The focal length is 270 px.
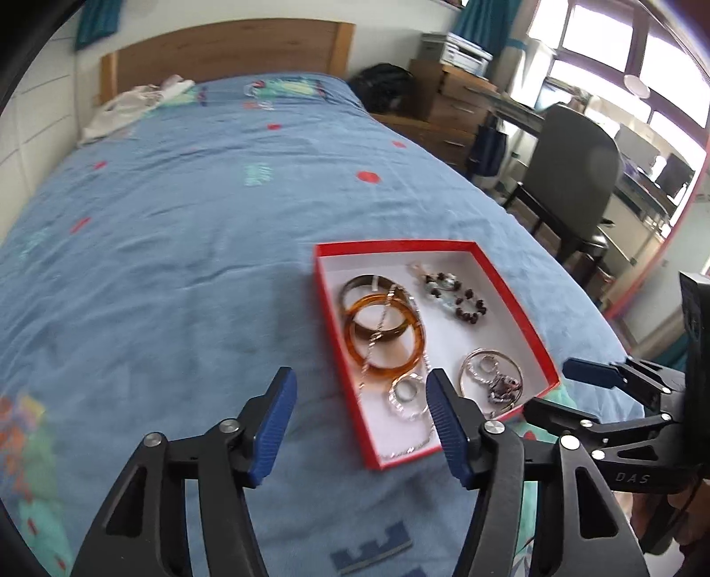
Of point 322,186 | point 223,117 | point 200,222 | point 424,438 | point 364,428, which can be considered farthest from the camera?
point 223,117

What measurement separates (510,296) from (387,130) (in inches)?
30.76

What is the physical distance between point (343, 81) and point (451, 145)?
2.694 ft

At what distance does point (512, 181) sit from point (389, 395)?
190.8 centimetres

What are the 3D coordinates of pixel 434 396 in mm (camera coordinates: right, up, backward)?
(30, -39, -106)

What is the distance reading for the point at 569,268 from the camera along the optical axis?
3.739 ft

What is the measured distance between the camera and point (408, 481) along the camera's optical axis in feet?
0.568

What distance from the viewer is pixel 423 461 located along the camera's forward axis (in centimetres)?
18.4

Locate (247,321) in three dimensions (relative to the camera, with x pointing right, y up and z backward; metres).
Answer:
(-0.100, -0.017, -0.228)

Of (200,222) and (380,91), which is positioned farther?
(380,91)

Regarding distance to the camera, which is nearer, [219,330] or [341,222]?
[219,330]

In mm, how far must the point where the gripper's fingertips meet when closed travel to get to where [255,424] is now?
65

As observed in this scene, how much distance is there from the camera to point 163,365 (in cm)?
18.7

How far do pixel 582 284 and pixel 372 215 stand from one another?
1.314m

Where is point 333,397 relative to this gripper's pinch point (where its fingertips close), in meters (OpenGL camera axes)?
(-0.021, -0.038, -0.072)

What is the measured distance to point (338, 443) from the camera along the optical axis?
18.2 centimetres

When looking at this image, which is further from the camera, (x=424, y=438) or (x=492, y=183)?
(x=492, y=183)

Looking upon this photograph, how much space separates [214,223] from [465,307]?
1.066 ft

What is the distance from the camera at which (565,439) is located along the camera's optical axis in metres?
0.060

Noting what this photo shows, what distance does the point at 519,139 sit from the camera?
1366 millimetres

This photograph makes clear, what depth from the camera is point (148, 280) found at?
9.16 inches

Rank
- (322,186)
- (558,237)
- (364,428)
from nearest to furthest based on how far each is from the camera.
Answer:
1. (364,428)
2. (322,186)
3. (558,237)

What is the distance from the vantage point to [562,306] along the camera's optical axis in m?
0.325

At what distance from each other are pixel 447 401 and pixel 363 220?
312mm

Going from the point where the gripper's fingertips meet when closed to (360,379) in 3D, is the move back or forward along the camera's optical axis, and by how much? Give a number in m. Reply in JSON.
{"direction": "forward", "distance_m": 0.089}

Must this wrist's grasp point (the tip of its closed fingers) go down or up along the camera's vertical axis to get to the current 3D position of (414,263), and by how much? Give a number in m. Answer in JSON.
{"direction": "up", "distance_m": 0.080}

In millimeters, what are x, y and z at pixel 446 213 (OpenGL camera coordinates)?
(139, 145, -415)
